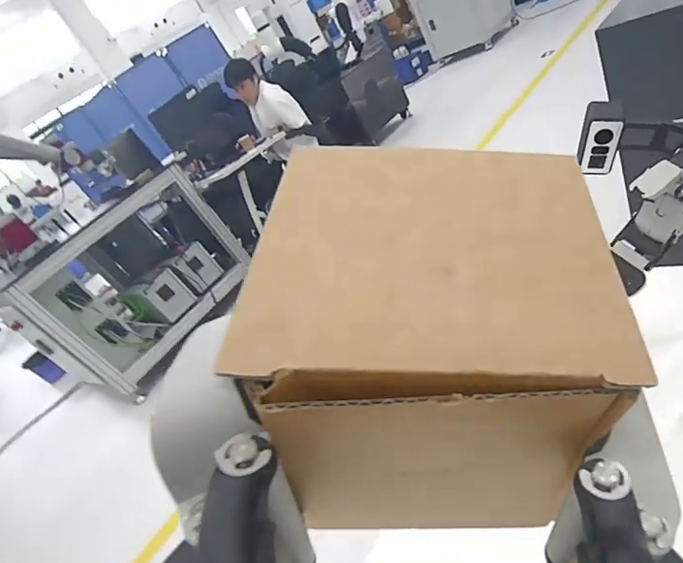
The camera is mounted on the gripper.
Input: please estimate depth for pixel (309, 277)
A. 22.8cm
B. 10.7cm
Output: B
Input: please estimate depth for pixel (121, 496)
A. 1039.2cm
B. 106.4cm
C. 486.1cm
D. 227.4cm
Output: D
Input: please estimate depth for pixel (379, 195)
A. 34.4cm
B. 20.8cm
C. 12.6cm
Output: C
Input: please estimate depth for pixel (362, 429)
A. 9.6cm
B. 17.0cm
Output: A
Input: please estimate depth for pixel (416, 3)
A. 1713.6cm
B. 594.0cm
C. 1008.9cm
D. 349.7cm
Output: B
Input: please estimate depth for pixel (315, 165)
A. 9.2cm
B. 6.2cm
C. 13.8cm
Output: C
